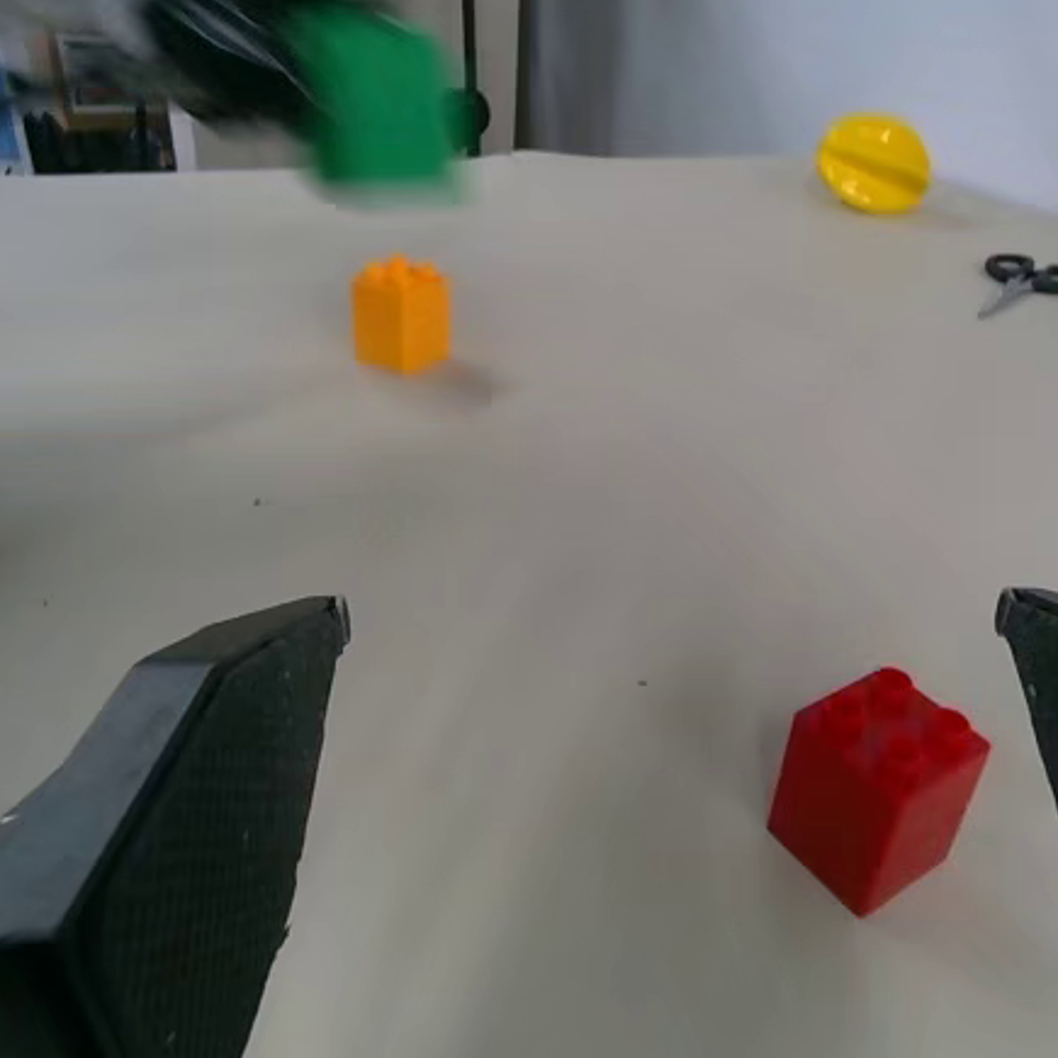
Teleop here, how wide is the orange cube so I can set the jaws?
41 millimetres.
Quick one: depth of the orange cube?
399 millimetres.
